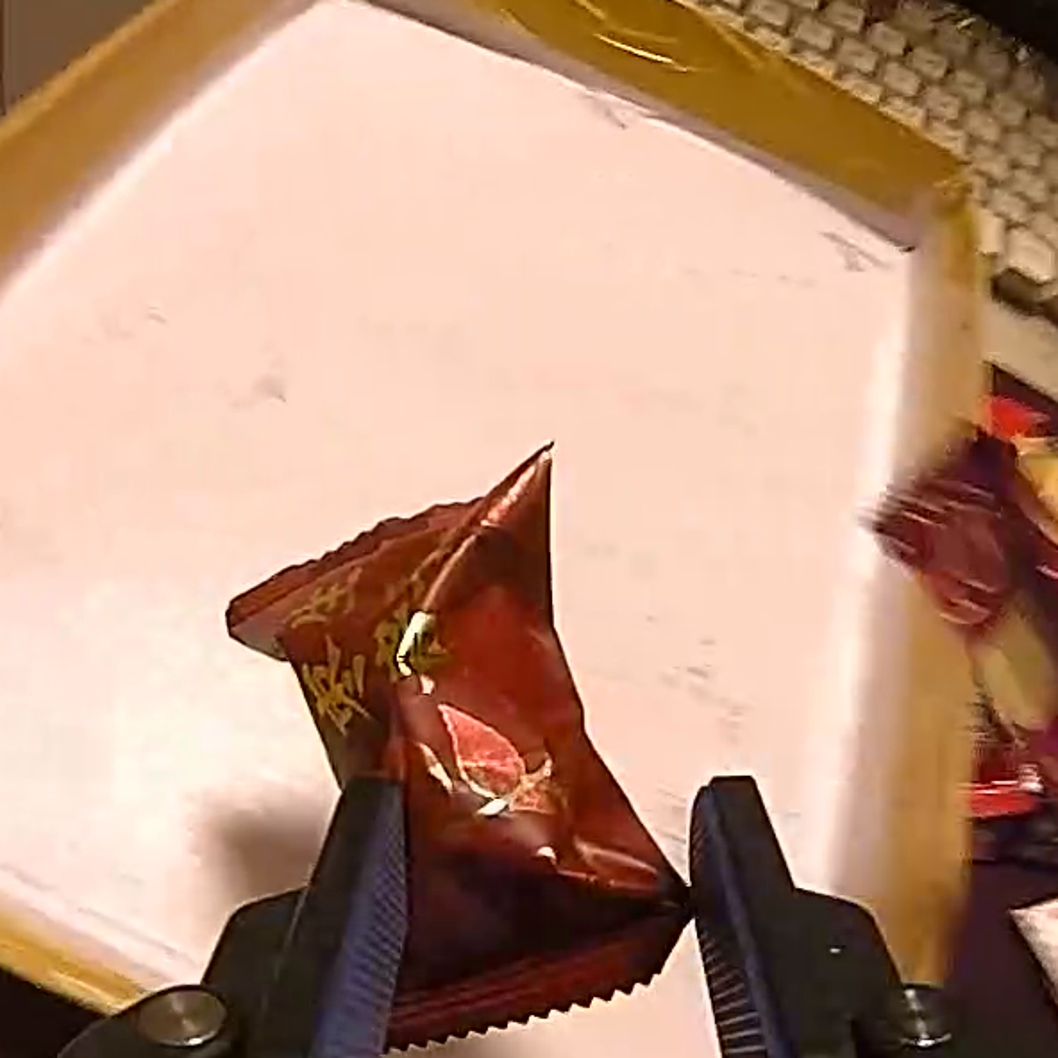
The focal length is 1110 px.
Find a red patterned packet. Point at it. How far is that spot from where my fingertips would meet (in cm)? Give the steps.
Where the fingertips would meet: at (549, 812), depth ≈ 13.1 cm
Red patterned packet: at (417, 637), depth ≈ 12.2 cm
Ahead = object depth - fingertip depth = 12.2 - 13.1 = -0.9 cm
Right of the fingertips ≈ -1.5 cm
Down from the fingertips ≈ -2.2 cm
Straight-line distance = √(ahead² + right² + down²) = √((-0.9)² + (-1.5)² + (-2.2)²) = 2.8 cm
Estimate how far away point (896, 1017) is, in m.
0.078
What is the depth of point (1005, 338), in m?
0.362
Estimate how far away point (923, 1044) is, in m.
0.074
